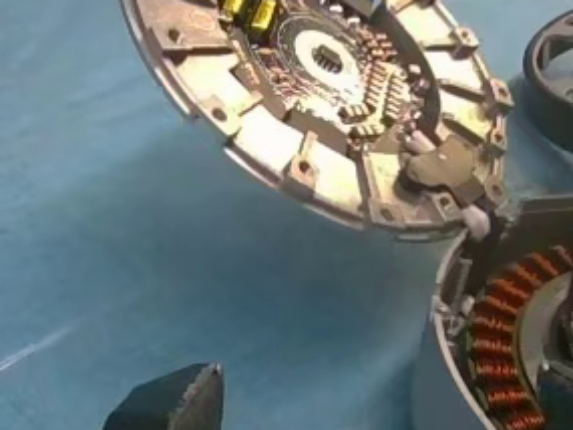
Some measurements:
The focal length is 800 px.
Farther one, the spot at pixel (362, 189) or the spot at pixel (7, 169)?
spot at pixel (7, 169)
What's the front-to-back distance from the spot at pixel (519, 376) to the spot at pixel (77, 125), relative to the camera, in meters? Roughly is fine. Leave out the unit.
0.10
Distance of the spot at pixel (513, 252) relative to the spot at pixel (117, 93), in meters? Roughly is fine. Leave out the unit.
0.14
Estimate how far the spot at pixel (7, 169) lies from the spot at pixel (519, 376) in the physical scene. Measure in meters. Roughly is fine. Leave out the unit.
0.14
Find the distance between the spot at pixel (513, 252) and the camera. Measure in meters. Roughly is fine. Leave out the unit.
0.16
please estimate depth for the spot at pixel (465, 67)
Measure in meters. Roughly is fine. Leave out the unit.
0.19
